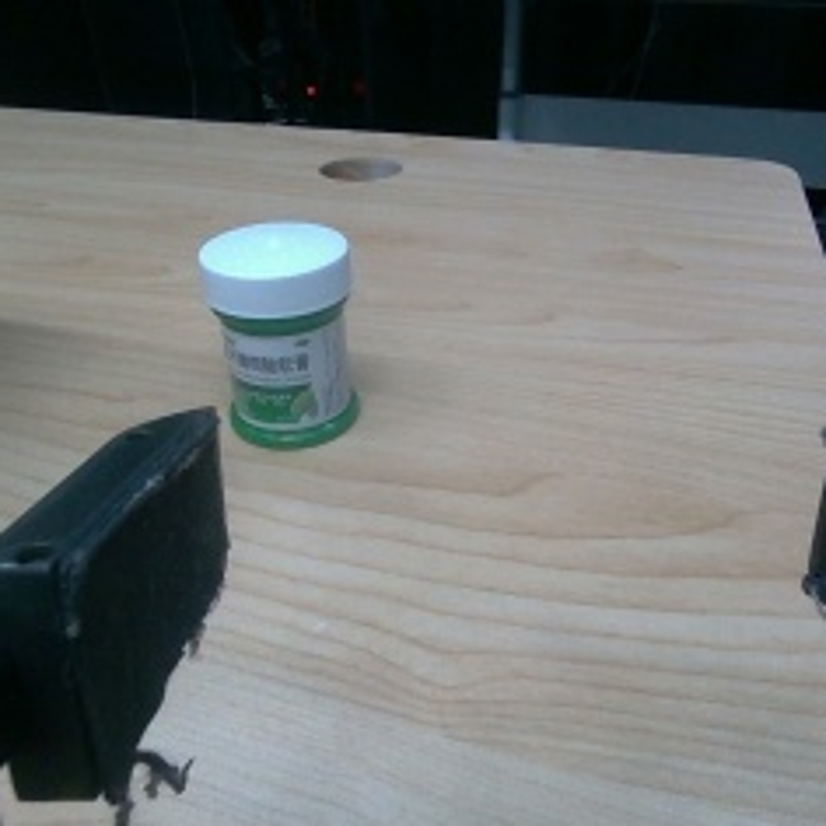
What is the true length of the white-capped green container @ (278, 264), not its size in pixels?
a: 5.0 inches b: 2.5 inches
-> b
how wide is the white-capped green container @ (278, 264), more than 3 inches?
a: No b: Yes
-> a
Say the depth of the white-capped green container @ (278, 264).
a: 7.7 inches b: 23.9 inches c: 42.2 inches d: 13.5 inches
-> a
